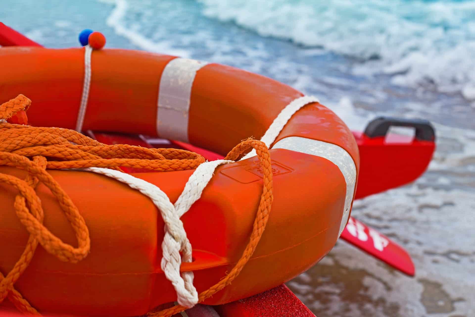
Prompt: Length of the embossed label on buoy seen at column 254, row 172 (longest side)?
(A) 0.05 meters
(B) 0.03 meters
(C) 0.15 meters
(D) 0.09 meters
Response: D

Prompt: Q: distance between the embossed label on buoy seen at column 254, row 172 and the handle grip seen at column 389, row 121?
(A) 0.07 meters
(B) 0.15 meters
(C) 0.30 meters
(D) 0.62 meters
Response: D

